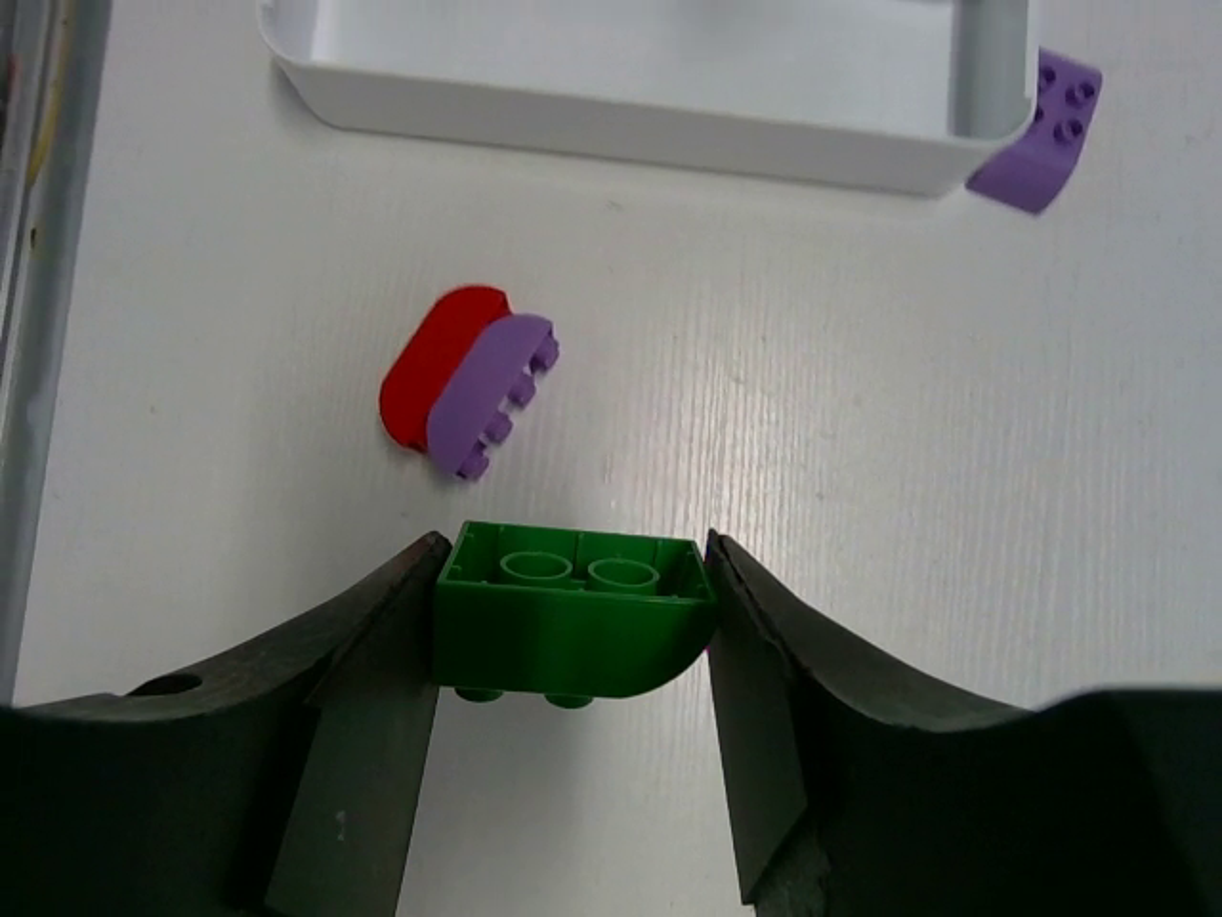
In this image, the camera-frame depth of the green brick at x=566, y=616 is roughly 4.8 inches.
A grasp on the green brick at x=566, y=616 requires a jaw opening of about 1.8 inches.
